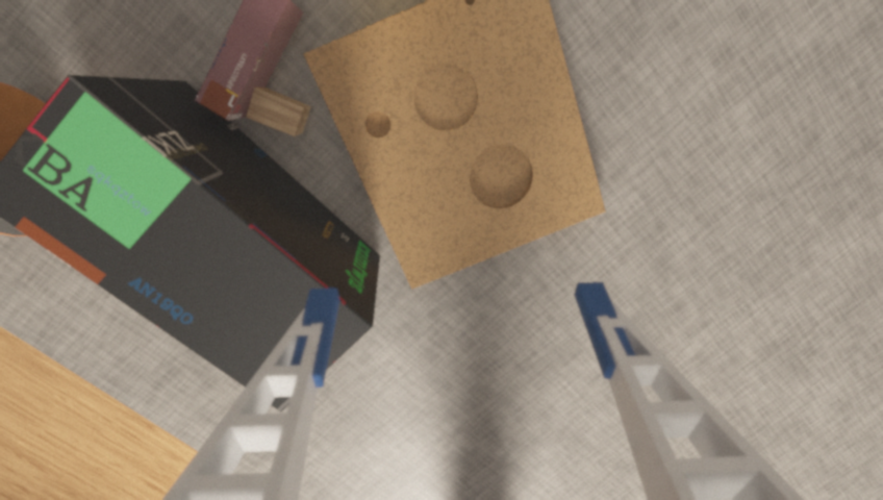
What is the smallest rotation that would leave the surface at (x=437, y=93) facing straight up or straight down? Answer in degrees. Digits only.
0

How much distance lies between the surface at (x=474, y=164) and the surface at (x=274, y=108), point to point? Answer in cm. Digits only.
14

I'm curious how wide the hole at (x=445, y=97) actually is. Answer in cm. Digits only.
4

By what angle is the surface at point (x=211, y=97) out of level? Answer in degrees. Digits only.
0

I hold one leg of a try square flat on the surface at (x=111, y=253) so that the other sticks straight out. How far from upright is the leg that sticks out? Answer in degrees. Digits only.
0

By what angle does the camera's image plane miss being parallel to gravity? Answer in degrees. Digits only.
70

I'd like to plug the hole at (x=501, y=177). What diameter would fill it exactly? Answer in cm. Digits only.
5

